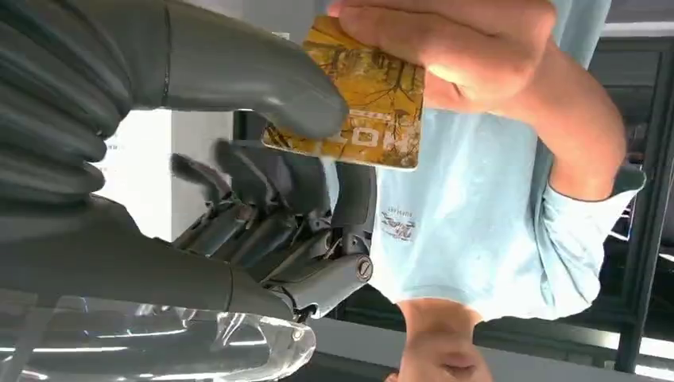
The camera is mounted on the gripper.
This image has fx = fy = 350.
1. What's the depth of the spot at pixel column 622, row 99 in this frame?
3388 mm
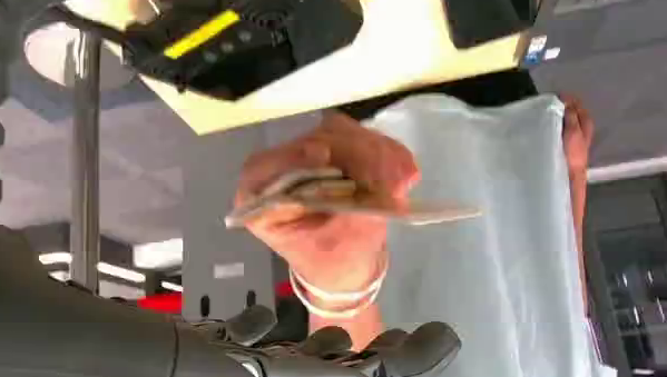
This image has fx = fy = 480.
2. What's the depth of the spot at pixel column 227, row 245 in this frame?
1110 mm
